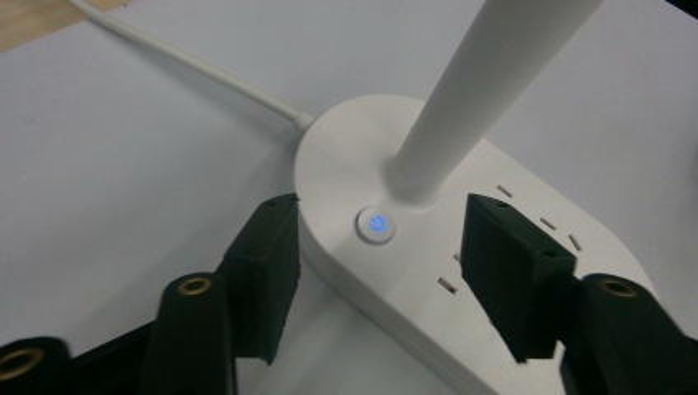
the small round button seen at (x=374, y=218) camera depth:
5.6 inches
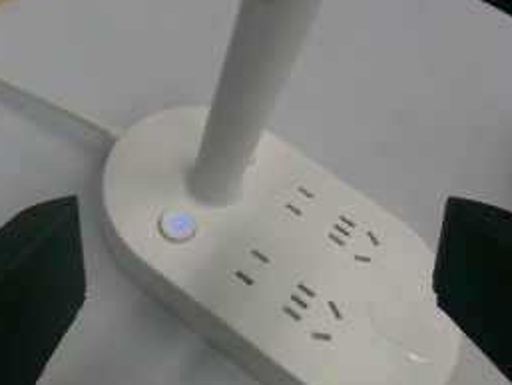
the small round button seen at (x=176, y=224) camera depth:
7.3 inches
